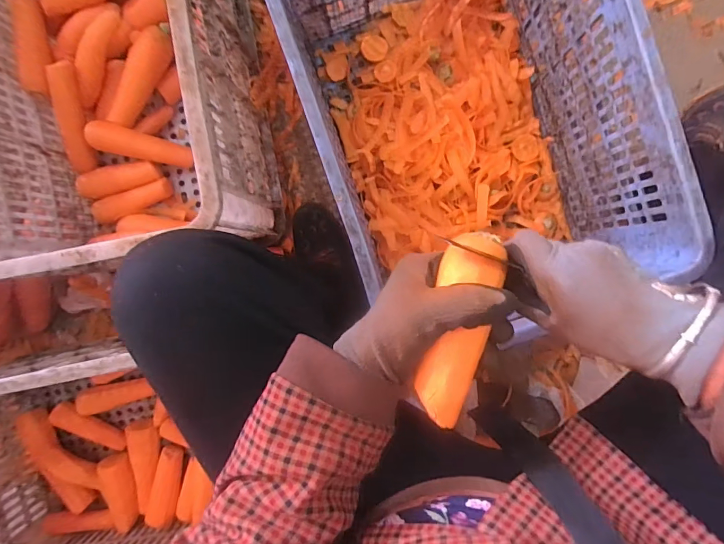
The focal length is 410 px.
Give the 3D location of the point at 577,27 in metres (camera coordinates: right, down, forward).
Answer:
(0.254, -0.288, 0.482)

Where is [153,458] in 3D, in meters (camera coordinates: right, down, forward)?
(-0.341, 0.304, 0.668)

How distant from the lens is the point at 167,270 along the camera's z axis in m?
0.284

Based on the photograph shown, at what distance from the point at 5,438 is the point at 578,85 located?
102.7 cm

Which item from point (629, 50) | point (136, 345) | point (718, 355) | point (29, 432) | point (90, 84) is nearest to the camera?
point (718, 355)

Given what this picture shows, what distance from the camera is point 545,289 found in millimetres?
271

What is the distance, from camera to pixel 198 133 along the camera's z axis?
40.8cm

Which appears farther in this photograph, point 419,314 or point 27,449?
point 27,449

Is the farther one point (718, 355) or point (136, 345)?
point (136, 345)

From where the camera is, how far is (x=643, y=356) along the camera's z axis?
254 millimetres

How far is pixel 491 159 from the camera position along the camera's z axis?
2.088 ft

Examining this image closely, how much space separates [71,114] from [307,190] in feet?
1.179

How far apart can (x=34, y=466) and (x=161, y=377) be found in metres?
0.639

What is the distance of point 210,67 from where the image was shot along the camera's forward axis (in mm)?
488

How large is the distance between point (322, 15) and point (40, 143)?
1.502 feet

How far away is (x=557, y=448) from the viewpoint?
1.127 ft

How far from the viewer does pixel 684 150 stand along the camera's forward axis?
397 mm

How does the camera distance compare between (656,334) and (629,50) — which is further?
(629,50)

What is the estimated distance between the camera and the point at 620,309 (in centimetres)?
25.5

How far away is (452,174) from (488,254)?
0.372 m

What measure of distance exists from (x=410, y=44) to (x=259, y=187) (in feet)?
1.084

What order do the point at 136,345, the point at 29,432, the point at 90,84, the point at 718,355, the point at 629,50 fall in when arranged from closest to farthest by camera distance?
the point at 718,355 < the point at 136,345 < the point at 629,50 < the point at 90,84 < the point at 29,432

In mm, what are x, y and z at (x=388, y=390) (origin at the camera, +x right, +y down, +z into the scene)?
(20, 89, 309)
